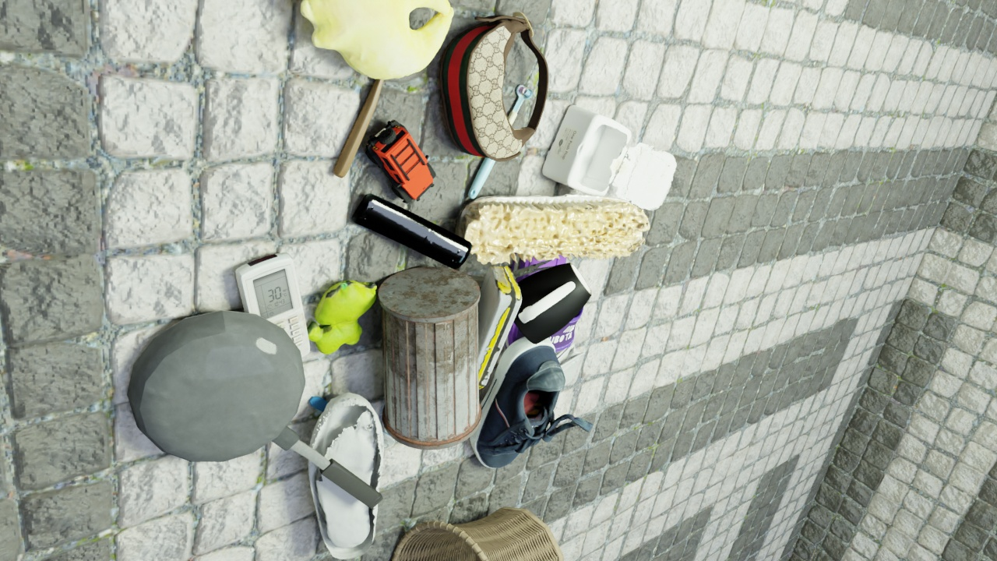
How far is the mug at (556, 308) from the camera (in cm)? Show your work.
Edges: (514, 323), (583, 279)
Actual span parallel to the image plane ≈ 10.7 cm
Span in pixels = sqrt((583 - 514)^2 + (323 - 279)^2) = 82 px
Focal length ≈ 710 px
Depth = focal length * actual span / span in pixels = 710 * 10.7 / 82 = 92.6 cm
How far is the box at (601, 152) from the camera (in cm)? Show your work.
Edges: (554, 137), (670, 188)
Actual span parallel to the image plane ≈ 17.8 cm
Span in pixels = sqrt((670 - 554)^2 + (188 - 137)^2) = 127 px
Depth = focal length * actual span / span in pixels = 710 * 17.8 / 127 = 99.5 cm
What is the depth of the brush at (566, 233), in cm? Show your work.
Edges: (458, 229), (650, 226)
Actual span parallel to the image plane ≈ 25.5 cm
Span in pixels = sqrt((650 - 458)^2 + (229 - 226)^2) = 192 px
Depth = focal length * actual span / span in pixels = 710 * 25.5 / 192 = 94.3 cm
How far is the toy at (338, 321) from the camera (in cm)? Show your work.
Edges: (355, 281), (325, 354)
Actual span parallel to the image plane ≈ 9.3 cm
Span in pixels = sqrt((355 - 325)^2 + (354 - 281)^2) = 79 px
Depth = focal length * actual span / span in pixels = 710 * 9.3 / 79 = 83.6 cm
